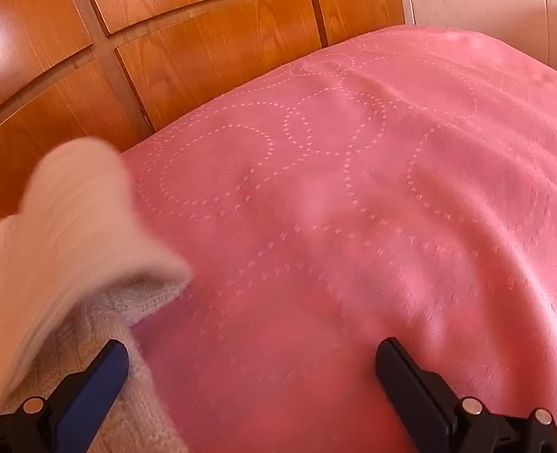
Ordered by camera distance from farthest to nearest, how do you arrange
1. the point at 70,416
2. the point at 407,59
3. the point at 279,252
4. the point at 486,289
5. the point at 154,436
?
the point at 407,59 → the point at 279,252 → the point at 486,289 → the point at 154,436 → the point at 70,416

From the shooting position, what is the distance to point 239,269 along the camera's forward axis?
15.1cm

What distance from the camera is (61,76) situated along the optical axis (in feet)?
0.86

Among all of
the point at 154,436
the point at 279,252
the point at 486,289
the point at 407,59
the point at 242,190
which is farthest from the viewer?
the point at 407,59

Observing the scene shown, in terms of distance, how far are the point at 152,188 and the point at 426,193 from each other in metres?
0.20

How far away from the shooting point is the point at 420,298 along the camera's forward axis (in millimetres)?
124

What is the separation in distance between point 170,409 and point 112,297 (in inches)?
2.39

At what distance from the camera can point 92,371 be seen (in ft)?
0.25

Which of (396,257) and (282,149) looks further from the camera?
(282,149)

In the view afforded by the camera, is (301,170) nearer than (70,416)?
No

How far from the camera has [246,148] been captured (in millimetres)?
239

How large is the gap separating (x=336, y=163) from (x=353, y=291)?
102 millimetres

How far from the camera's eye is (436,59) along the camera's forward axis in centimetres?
33.2

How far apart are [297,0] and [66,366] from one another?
59.6 cm

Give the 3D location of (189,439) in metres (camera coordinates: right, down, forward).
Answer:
(-0.033, 0.083, 0.093)

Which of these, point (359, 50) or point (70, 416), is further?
point (359, 50)

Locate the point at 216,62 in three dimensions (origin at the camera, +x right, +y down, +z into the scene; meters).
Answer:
(-0.086, -0.249, 0.401)

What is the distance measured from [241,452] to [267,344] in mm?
47

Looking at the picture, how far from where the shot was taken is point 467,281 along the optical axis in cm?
12.3

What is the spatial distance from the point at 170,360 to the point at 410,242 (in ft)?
0.43

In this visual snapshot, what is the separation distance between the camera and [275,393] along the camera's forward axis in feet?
0.34

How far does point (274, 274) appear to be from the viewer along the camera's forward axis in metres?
0.14

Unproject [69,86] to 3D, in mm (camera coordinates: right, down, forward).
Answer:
(-246, -180, 275)
